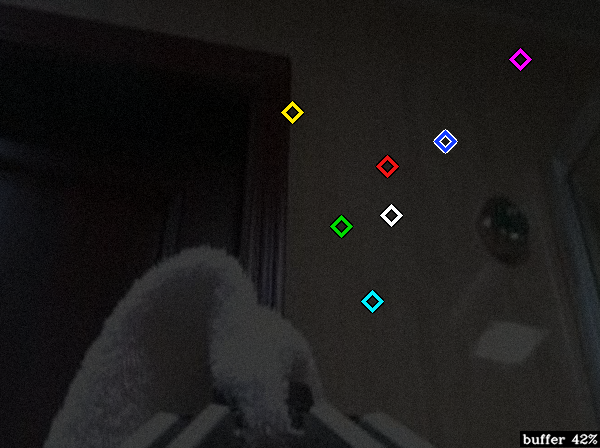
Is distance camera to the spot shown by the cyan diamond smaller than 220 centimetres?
yes
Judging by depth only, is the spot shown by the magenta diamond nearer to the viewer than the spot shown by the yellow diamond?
no
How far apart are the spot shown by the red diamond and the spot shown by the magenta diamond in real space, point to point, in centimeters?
The distance from the spot shown by the red diamond to the spot shown by the magenta diamond is 44.3 centimetres.
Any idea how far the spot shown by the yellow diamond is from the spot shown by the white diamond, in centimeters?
distance from the spot shown by the yellow diamond to the spot shown by the white diamond is roughly 24.0 centimetres
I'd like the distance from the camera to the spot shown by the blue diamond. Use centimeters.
The picture puts the spot shown by the blue diamond at a depth of 119.4 centimetres.
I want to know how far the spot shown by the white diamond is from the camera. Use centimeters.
Relative to the camera, the spot shown by the white diamond sits at a depth of 107.5 centimetres.
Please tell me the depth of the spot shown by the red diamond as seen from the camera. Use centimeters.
The picture puts the spot shown by the red diamond at a depth of 113.0 centimetres.
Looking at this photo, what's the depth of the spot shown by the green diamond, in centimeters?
The spot shown by the green diamond has a depth from the camera of 103.9 centimetres.
